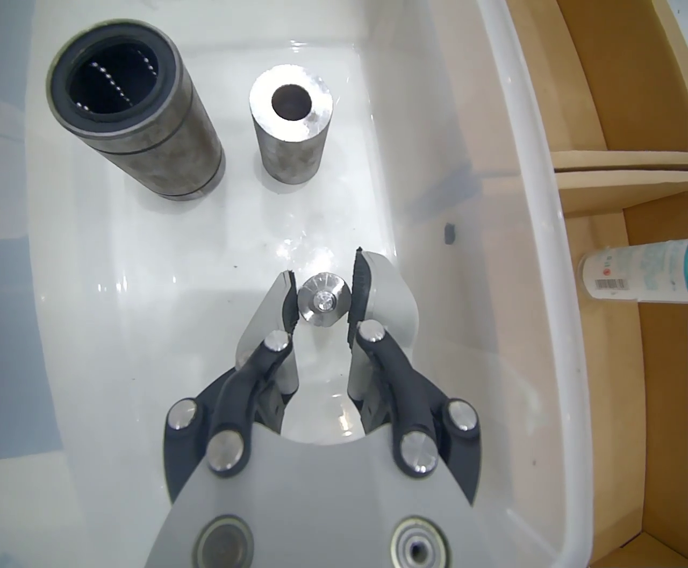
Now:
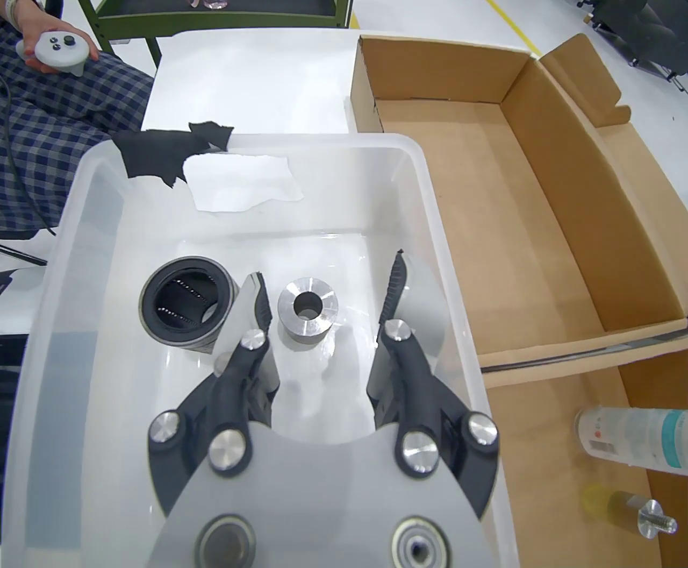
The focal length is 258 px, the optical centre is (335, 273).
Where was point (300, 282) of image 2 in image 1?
[279, 71]
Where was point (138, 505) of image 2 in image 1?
[117, 372]
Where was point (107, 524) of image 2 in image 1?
[84, 397]
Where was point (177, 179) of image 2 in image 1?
out of view
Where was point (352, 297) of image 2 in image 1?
[344, 128]
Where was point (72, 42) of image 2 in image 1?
out of view
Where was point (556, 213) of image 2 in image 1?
[579, 45]
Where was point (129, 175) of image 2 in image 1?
out of view
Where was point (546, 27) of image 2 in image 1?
out of view
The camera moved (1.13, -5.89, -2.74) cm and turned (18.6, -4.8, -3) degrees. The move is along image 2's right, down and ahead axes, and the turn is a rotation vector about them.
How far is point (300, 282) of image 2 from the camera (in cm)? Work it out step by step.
Match in image 1: (279, 71)
Lens distortion: small
Corrected for the turn = (279, 71) rotated by (-18.6, 4.8, 3) degrees = (316, 182)
Disparity in y = 182 − 282 = -100 px
Pixels from centre = 182 − 273 = -91 px
Depth = (focal length × move down − pixels from centre × move ahead) ÷ disparity = (258 × (-5.89) − (-91) × (-2.74)) ÷ (-100) = (-1519.62 − 249.34) ÷ (-100) = -1768.96 ÷ (-100) = 17.7 cm
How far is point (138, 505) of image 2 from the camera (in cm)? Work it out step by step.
Match in image 1: (117, 372)
Lens distortion: too large to triangulate
Depth ≈ 15.7 cm
